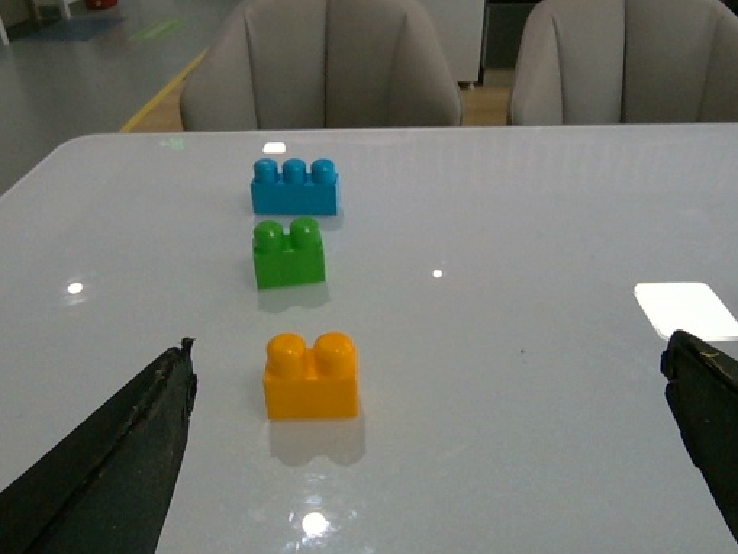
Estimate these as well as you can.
Edge to edge, how wide is the yellow block? No need to be exact. Reply in plain English.
The yellow block has a width of 62 mm.
